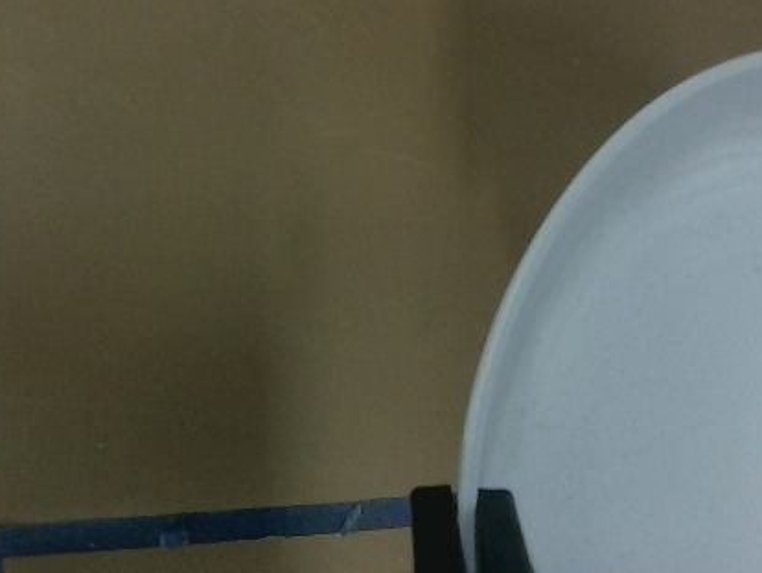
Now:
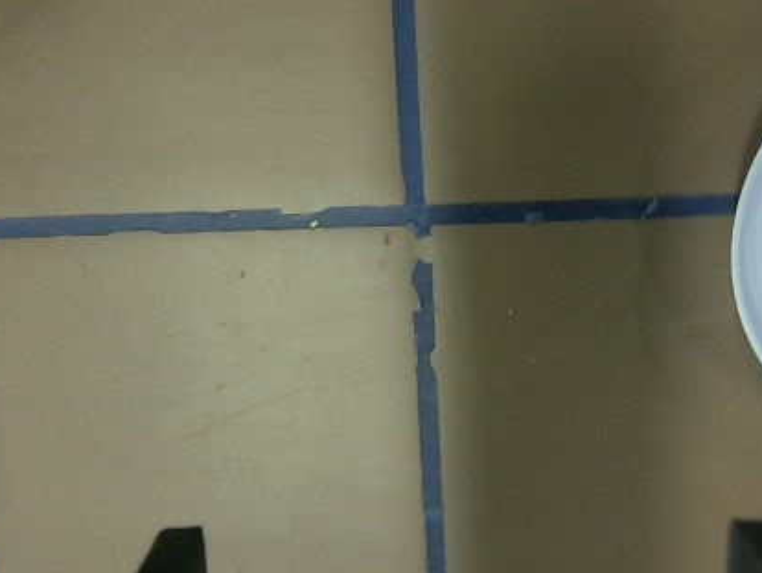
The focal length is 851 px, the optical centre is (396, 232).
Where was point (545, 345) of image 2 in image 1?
out of view
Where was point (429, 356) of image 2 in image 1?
out of view
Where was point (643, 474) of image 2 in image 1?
out of view
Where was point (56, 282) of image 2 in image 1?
out of view
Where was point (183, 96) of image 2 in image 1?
out of view
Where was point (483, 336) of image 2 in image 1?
out of view
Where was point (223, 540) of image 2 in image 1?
out of view
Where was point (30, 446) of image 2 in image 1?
out of view
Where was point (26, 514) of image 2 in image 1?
out of view
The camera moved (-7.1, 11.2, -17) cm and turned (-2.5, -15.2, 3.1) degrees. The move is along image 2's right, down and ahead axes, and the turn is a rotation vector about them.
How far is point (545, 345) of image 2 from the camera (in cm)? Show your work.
Match in image 1: out of view, so can't triangulate
Depth by eye: about 43.3 cm
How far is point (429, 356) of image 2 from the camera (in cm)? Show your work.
Match in image 1: out of view, so can't triangulate
Depth by eye: about 43.7 cm
